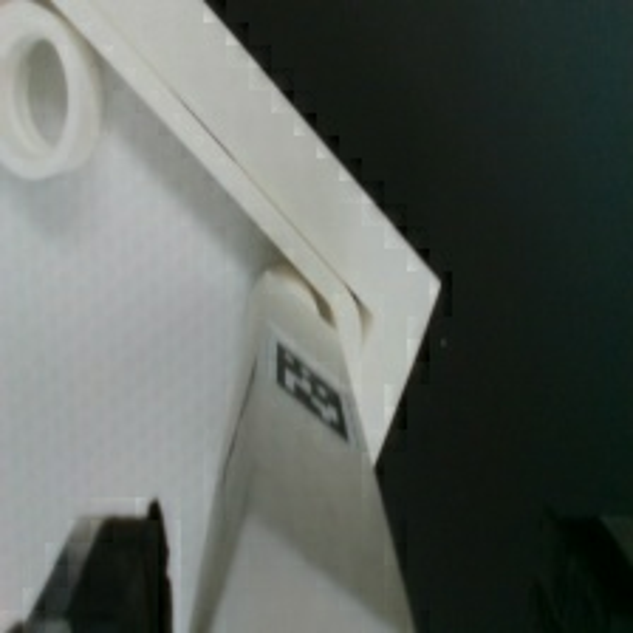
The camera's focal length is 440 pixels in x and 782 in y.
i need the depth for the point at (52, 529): about 0.195 m
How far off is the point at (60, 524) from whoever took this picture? about 0.195 m
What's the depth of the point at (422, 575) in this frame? about 0.226 m
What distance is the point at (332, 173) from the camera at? about 0.166 m
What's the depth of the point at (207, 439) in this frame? about 0.200 m
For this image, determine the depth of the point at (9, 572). about 0.195 m
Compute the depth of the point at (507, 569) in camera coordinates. about 0.233 m
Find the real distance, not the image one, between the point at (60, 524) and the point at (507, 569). about 0.215 m
